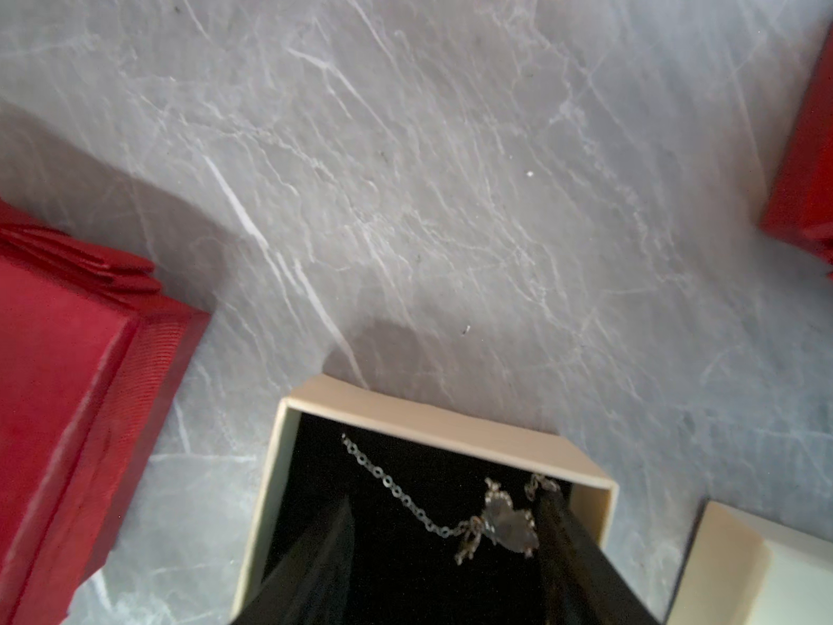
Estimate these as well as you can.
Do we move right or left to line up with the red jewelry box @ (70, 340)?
left
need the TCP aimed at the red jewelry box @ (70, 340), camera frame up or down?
up
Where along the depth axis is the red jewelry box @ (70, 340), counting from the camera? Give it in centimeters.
7.7
